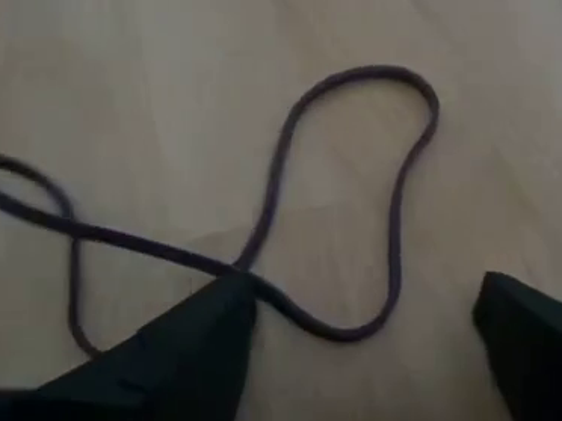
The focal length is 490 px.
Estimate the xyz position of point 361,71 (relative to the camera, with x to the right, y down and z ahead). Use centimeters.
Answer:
(1.9, -3.2, 11.3)

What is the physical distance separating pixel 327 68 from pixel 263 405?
0.245ft

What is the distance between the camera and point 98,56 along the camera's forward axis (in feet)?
0.40

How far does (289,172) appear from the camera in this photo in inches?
4.20

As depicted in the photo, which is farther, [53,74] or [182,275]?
[53,74]

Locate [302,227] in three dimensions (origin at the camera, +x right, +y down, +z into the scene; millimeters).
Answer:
(5, 3, 102)

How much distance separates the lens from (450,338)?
99mm

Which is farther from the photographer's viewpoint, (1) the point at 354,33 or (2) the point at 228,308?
(1) the point at 354,33

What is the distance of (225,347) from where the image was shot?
0.09 meters

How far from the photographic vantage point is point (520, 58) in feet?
0.40

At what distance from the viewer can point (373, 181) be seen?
104 millimetres

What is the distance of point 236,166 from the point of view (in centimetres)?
10.8

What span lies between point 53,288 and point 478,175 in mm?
95

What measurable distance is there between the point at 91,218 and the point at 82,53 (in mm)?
44

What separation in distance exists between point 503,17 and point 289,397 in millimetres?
111

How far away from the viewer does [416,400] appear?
0.312 ft
